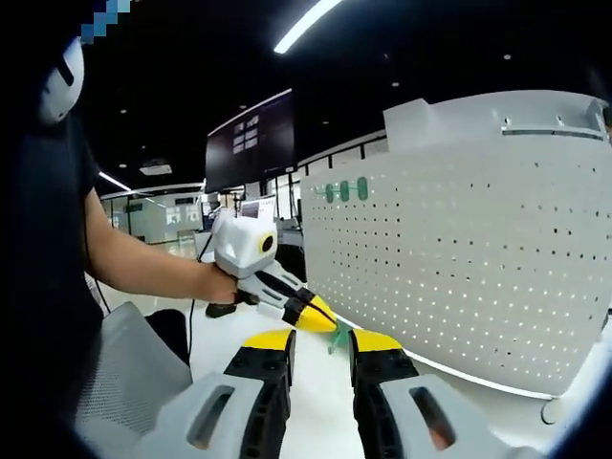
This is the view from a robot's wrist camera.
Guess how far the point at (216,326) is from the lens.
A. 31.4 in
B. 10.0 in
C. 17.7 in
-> C. 17.7 in
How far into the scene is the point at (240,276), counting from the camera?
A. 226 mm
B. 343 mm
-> A. 226 mm
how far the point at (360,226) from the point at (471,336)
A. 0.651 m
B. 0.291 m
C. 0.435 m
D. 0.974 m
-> B. 0.291 m
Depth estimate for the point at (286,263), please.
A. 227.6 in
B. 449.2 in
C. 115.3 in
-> C. 115.3 in
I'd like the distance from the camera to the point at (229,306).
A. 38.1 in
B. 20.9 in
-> B. 20.9 in
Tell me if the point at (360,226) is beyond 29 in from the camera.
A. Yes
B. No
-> B. No
